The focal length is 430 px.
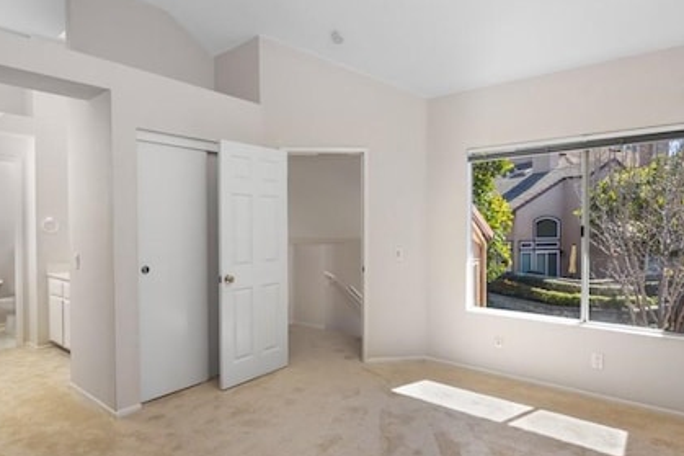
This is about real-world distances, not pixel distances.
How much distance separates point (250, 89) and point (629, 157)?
3.19 m

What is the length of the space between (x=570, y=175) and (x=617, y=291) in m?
1.01

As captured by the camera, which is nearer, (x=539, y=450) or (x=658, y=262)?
(x=539, y=450)

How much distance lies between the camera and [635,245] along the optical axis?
3.47 meters

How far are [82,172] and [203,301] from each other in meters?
1.39

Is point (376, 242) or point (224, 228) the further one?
point (376, 242)

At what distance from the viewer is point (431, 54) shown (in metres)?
3.71

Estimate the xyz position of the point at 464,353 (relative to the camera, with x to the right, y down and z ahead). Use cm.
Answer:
(115, 120, 413)

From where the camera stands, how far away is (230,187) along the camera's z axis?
135 inches

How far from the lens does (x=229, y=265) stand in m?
3.42

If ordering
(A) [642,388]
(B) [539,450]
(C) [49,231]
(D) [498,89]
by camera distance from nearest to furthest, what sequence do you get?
(B) [539,450], (A) [642,388], (D) [498,89], (C) [49,231]

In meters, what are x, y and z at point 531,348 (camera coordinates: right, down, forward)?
(1.61, 1.04, 3.74)

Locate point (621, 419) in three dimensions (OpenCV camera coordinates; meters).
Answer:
(1.92, 1.33, 3.05)

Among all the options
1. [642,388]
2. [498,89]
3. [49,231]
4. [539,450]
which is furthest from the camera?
[49,231]

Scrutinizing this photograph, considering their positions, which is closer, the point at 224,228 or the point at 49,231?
the point at 224,228

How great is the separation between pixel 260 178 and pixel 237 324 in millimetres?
1254

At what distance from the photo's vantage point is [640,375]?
10.7ft

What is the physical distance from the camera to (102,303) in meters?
3.02

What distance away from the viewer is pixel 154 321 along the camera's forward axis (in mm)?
3182

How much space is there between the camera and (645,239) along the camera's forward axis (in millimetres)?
3426

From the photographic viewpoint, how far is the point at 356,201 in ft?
18.3

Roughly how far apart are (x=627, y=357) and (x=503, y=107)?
2.25m

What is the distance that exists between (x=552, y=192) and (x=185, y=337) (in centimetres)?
338
